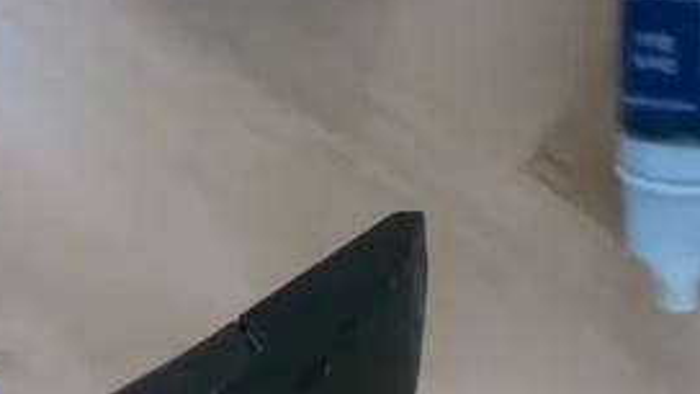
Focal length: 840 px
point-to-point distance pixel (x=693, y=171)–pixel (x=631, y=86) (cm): 1.3
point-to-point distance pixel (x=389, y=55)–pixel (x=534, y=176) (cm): 2.8
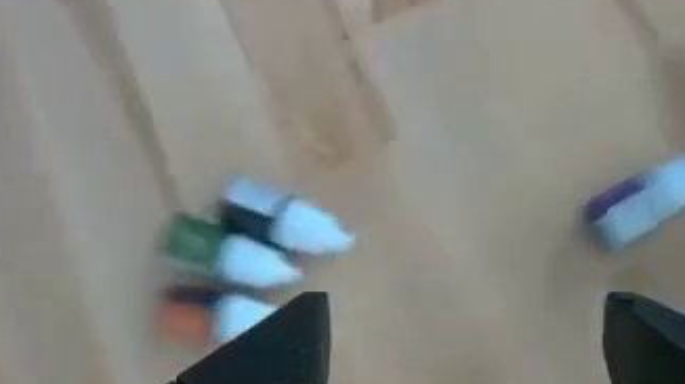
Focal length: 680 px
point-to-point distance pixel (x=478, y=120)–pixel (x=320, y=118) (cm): 6.1
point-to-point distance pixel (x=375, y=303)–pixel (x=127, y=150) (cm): 11.8
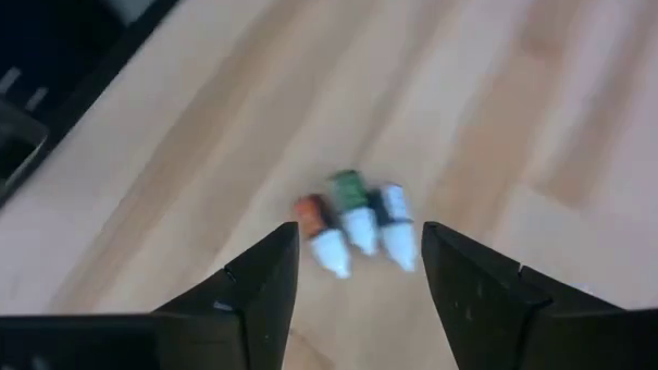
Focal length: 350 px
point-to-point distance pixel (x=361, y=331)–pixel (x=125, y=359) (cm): 17.1
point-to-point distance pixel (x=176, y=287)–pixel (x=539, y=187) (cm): 22.2
